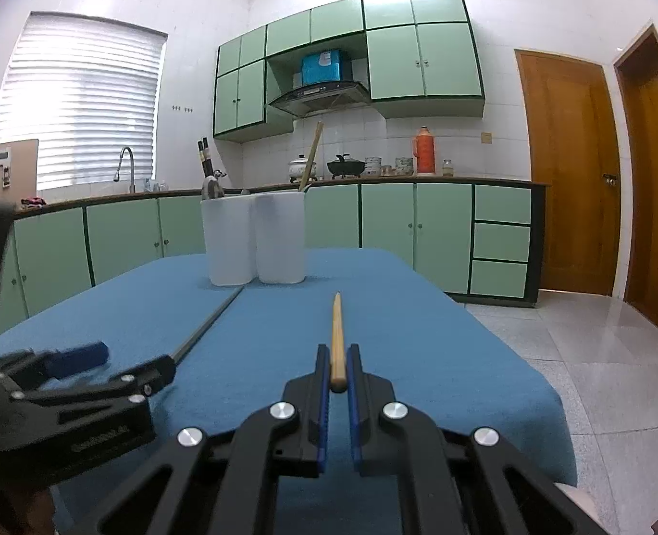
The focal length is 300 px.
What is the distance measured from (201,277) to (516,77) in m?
2.57

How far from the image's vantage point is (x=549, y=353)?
101.9 cm

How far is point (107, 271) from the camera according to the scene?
1.25 m

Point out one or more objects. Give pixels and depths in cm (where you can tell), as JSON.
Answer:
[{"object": "pale tiled floor", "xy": [600, 351]}, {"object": "wooden chopstick", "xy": [337, 337], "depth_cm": 14.8}, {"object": "wooden doors", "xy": [571, 173], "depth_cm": 162.3}]

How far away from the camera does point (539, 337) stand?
1.18 m

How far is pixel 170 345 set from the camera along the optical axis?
0.21 meters

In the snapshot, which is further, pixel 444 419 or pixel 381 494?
pixel 444 419

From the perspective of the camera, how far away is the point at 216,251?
393mm

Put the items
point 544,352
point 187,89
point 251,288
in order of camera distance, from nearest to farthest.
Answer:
point 251,288
point 544,352
point 187,89

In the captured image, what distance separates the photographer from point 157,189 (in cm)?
199.5

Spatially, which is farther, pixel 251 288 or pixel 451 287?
pixel 451 287

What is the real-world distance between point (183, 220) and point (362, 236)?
3.859 feet

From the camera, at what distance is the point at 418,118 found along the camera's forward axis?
81.95 inches

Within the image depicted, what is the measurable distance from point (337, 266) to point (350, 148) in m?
2.14

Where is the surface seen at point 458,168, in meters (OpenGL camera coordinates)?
(0.991, 0.777, -2.038)

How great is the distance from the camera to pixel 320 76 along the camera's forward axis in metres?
2.05

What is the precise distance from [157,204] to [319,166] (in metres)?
1.47

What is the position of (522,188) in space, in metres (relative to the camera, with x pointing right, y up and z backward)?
(1.132, 0.483, -1.427)
